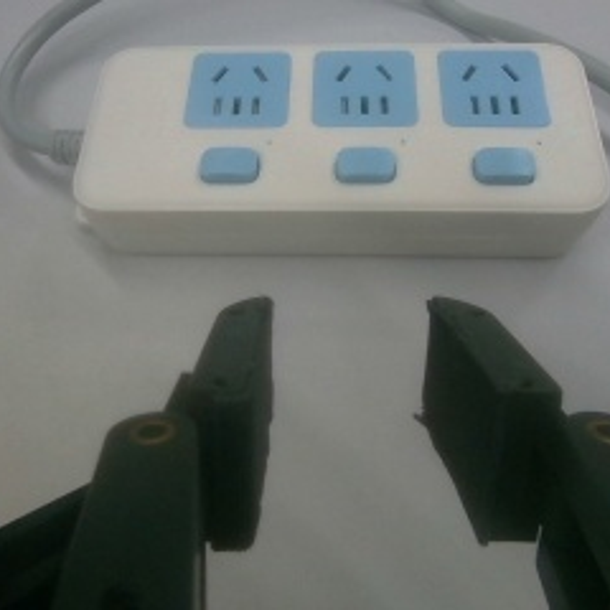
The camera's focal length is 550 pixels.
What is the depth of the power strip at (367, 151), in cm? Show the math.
Physical size ≈ 16.5 cm
Endpoints: (82, 151), (601, 151)
Size in the image = 601 − 82 = 519 px
Depth = focal length × physical size ÷ size in the image = 550 × 16.5 ÷ 519 = 17.5 cm
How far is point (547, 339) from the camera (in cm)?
17.7
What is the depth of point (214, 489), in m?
0.07
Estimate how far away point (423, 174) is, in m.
0.17
